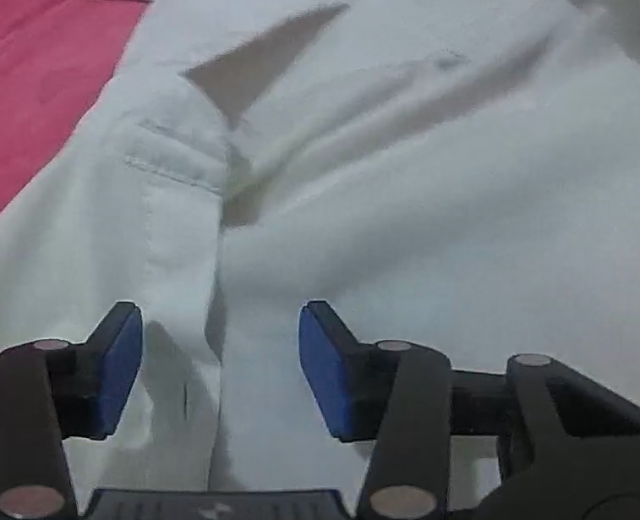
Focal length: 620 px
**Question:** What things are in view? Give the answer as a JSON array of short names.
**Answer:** ["white garment", "pinkish-red cloth", "black gripper with blue pads"]

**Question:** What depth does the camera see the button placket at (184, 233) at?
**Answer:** approximately 16.5 centimeters

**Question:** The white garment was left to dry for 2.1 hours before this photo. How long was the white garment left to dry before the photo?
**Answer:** It was left to dry for 2.1 hours.

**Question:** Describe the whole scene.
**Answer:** A white garment with a stitched strip and several creases fills most of the view. A pinkish-red cloth shows in the top left corner. The black jaws of a gripper, with blue pads, reach in from the bottom.

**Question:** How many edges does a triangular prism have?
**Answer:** Nine edges

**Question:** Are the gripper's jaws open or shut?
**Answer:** Open

